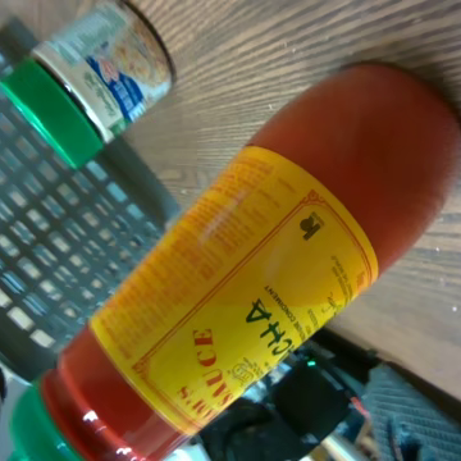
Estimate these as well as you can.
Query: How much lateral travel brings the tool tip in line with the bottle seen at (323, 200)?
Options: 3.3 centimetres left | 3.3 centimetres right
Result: 3.3 centimetres right
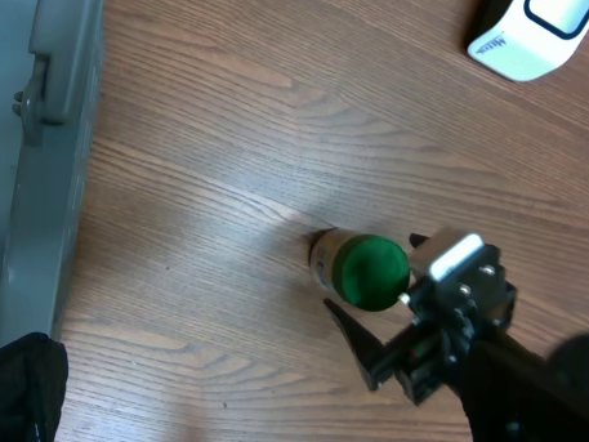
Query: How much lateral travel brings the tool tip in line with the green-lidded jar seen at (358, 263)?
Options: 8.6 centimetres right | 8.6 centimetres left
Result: 8.6 centimetres right
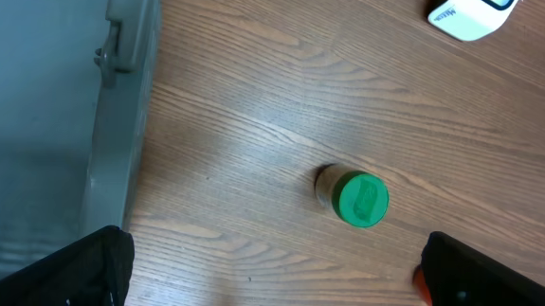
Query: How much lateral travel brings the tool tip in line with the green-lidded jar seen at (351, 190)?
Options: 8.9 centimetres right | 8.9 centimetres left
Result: 8.9 centimetres right
